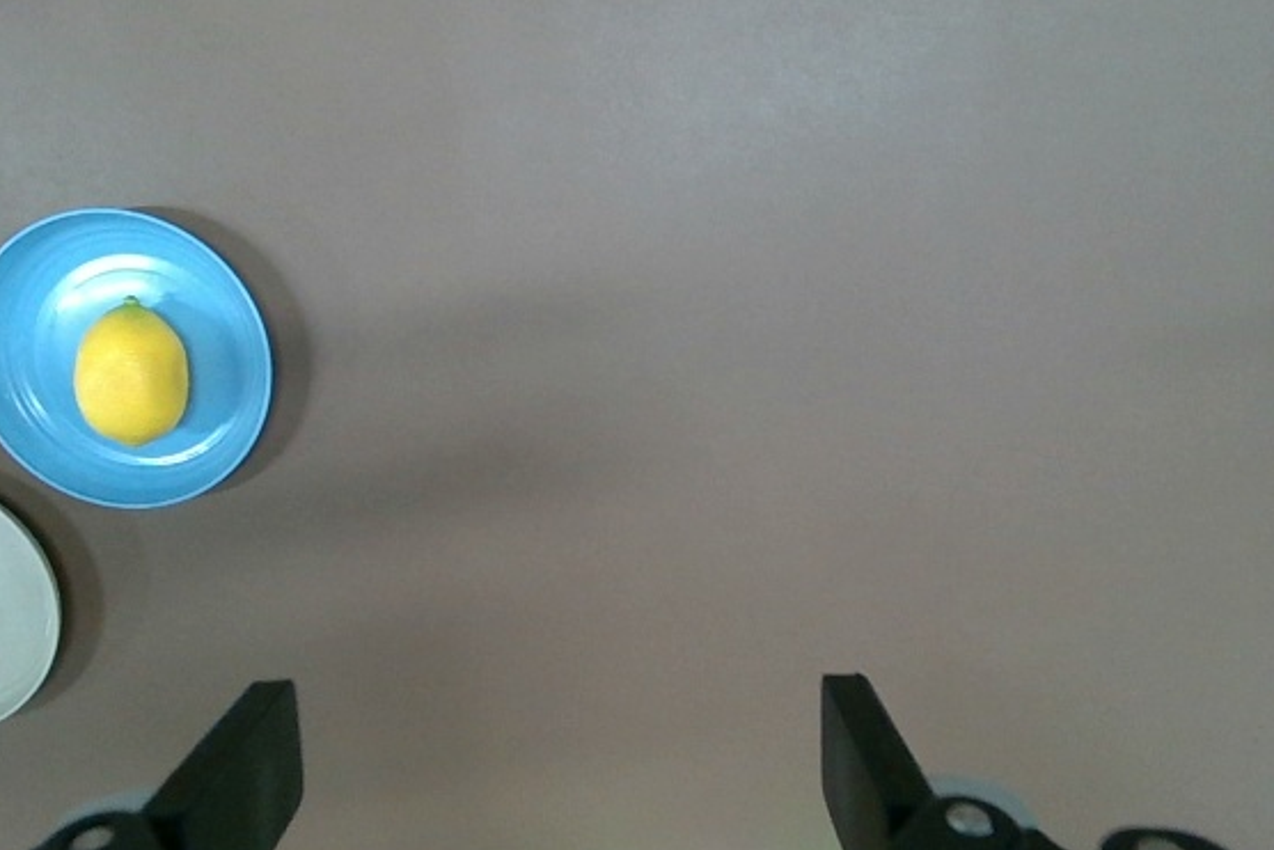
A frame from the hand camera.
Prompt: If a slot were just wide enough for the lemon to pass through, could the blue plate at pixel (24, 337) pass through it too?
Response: no

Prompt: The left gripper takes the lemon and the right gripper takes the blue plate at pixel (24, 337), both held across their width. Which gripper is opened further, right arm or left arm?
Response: right arm

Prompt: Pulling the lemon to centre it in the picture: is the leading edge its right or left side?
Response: right

